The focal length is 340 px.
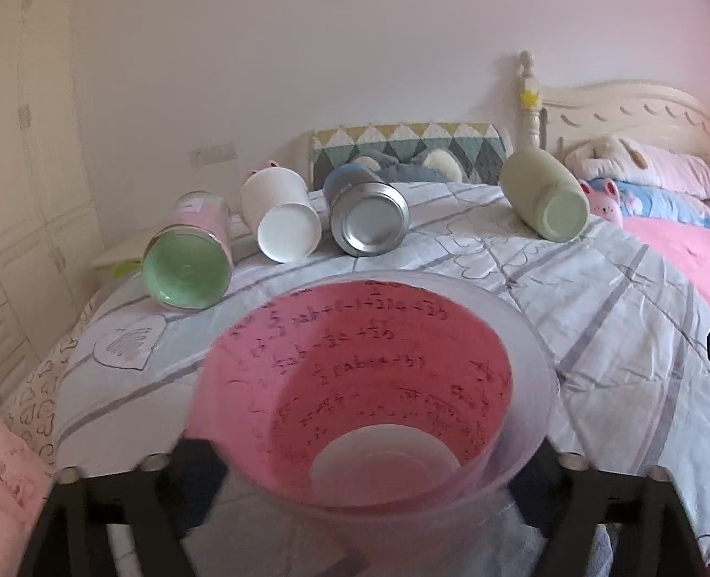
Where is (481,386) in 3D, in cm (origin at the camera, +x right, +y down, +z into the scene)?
(3.3, 2.5, 7.9)

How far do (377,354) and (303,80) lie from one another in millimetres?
1312

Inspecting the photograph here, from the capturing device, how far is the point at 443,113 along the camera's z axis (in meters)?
1.08

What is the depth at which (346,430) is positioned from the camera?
10.6 centimetres

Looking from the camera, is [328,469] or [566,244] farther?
[566,244]

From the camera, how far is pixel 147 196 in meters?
1.43

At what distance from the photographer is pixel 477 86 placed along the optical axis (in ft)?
3.31

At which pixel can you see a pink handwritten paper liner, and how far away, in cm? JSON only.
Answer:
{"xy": [369, 379], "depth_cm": 9.9}

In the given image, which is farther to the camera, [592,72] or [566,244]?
[592,72]

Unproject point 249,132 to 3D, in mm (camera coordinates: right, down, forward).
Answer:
(-433, -644, 1227)

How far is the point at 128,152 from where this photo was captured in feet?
4.33

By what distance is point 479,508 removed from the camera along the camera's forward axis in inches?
3.24

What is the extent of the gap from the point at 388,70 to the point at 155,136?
1.10 m

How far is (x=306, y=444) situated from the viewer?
99 mm

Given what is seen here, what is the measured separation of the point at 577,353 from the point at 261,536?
156 mm

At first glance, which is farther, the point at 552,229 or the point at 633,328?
the point at 552,229

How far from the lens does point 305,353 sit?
91 millimetres

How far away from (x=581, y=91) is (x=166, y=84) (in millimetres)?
1736
